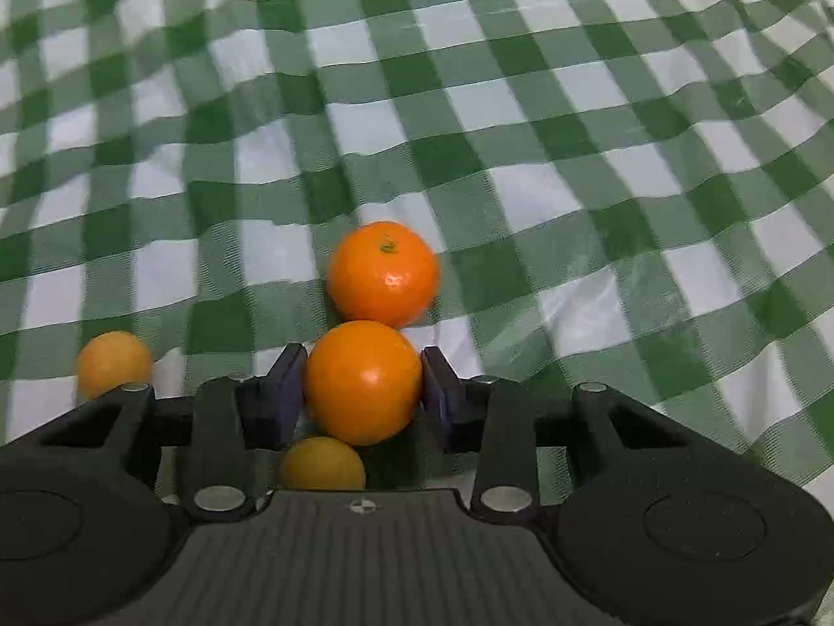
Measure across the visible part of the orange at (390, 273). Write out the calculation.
Physical size ≈ 3.8 cm
Edge pixels: (329, 263), (438, 282)
Size in the image = √((438 - 329)² + (282 - 263)²) = 111 px
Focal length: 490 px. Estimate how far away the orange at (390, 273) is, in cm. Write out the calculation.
Depth = focal length · physical size / size in the image = 490 · 3.8 / 111 = 16.8 cm
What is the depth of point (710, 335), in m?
0.147
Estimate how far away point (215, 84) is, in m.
0.237
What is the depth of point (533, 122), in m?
0.216
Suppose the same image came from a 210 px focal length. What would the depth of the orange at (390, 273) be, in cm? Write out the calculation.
Depth = focal length · physical size / size in the image = 210 · 3.8 / 111 = 7.2 cm
